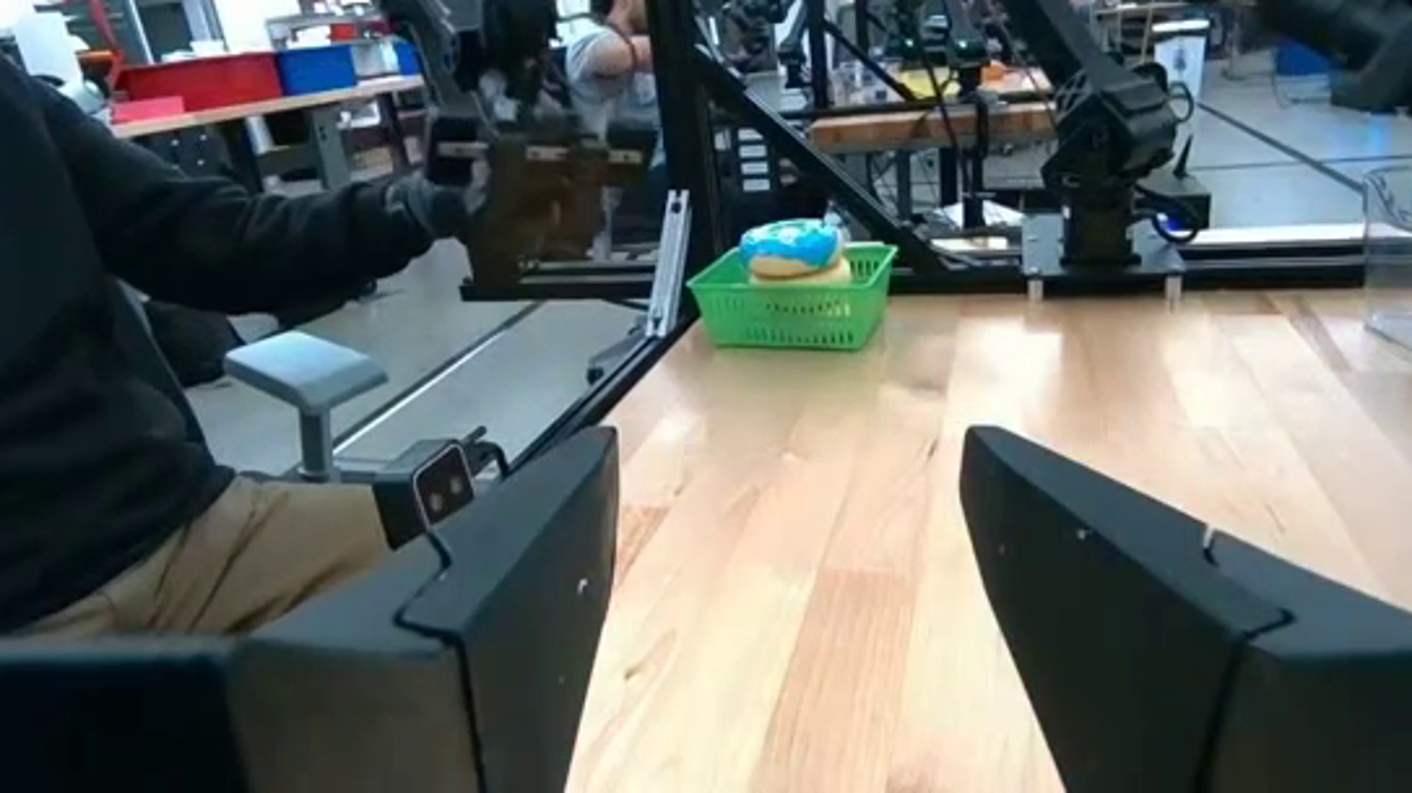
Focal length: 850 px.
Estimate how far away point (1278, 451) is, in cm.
44.5
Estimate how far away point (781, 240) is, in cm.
63.7
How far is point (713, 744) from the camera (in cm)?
30.9
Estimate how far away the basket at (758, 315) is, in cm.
65.8
